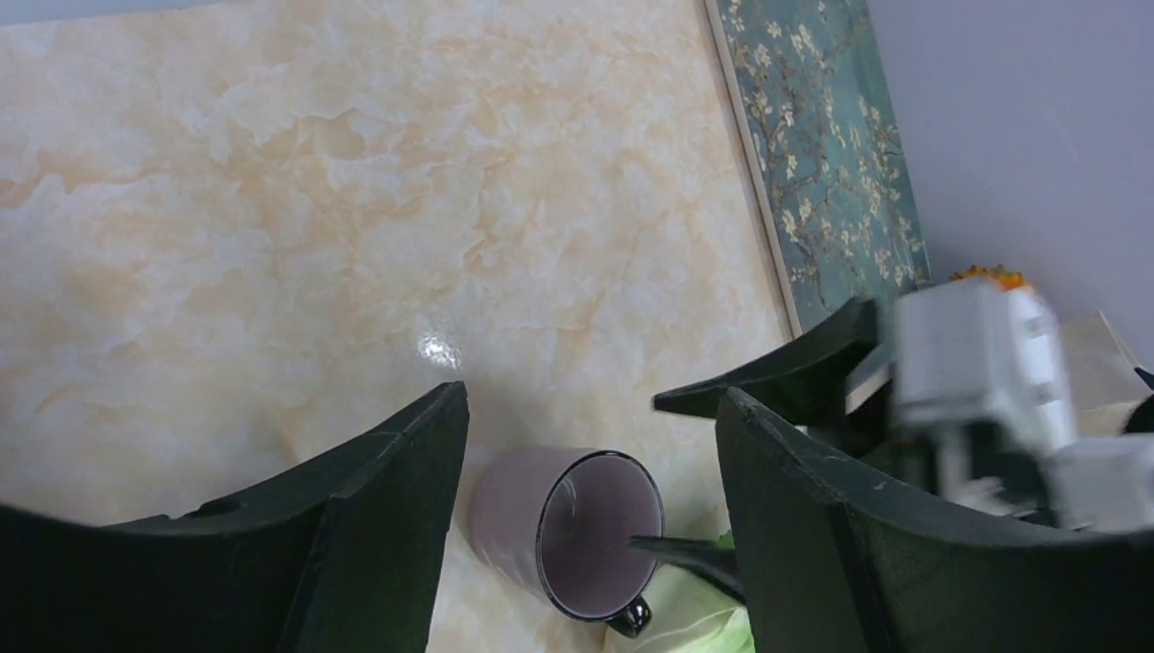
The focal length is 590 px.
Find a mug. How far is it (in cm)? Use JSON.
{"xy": [570, 529], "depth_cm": 39.7}
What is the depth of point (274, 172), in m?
0.312
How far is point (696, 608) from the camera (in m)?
0.374
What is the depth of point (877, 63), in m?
0.739
